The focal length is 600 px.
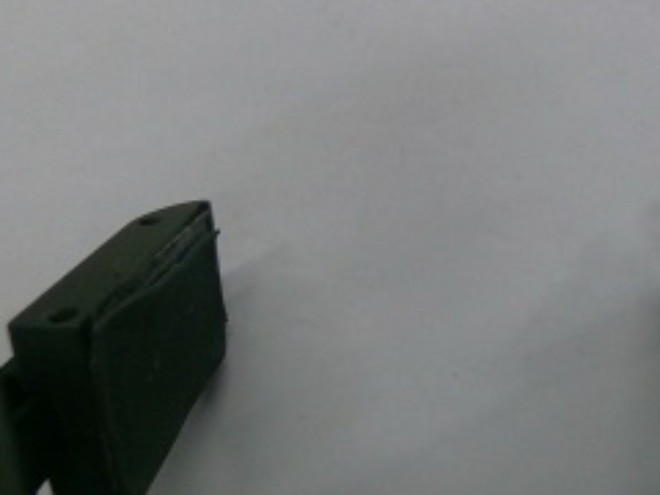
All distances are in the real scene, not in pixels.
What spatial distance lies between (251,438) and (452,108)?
7.4cm

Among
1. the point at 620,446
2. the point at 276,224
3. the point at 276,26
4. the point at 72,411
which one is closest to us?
the point at 72,411

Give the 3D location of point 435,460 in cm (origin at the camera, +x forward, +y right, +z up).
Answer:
(9.3, 1.7, -3.4)

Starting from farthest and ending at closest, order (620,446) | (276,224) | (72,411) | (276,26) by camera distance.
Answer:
(276,26), (276,224), (620,446), (72,411)

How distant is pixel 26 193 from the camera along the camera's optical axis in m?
0.124

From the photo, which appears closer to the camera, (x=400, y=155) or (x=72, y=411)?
(x=72, y=411)

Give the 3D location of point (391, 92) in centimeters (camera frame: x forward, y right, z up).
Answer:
(12.5, 1.3, 3.3)

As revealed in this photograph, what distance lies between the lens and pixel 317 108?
0.125 m

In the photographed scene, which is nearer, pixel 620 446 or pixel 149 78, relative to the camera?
pixel 620 446

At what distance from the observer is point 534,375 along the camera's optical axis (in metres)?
0.097

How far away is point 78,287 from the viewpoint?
72 millimetres

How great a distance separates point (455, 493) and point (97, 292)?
5.9cm

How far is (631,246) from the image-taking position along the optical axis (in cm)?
10.4

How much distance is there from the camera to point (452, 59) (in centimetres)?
12.7

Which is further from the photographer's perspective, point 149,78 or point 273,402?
point 149,78

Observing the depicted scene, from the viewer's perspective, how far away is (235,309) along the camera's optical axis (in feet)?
0.357

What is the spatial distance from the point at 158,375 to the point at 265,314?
0.106 ft

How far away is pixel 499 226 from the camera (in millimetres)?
109

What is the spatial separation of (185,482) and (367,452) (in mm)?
29

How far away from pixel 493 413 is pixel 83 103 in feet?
0.338

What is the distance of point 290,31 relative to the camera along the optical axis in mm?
135

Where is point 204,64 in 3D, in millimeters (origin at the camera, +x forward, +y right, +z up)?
(134, -26, 39)

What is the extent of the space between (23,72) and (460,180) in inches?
3.78
